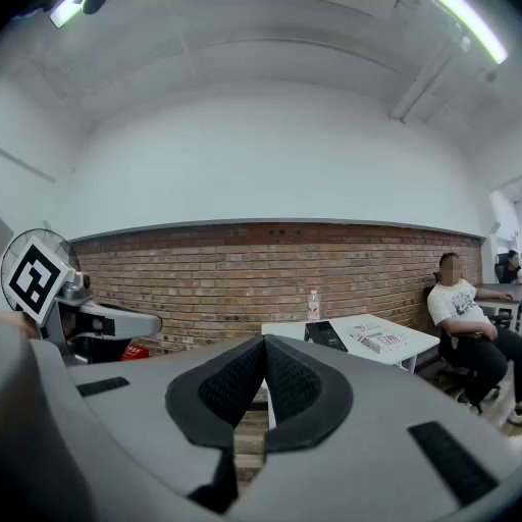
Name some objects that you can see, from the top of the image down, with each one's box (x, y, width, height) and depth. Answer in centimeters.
- clear plastic bottle: [308, 291, 12, 31], 87.4 cm
- black box: [304, 321, 44, 32], 61.5 cm
- white printed box: [348, 323, 58, 32], 52.3 cm

